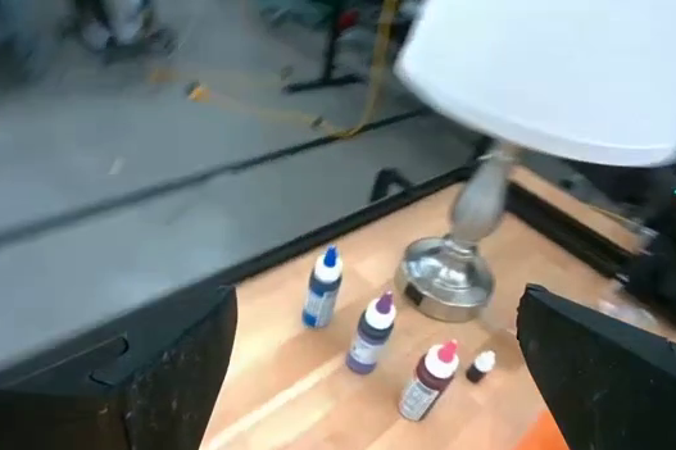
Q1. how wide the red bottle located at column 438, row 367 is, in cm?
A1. 2.9 centimeters wide.

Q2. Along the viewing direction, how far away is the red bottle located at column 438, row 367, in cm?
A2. The camera is 36.8 centimeters from the red bottle located at column 438, row 367.

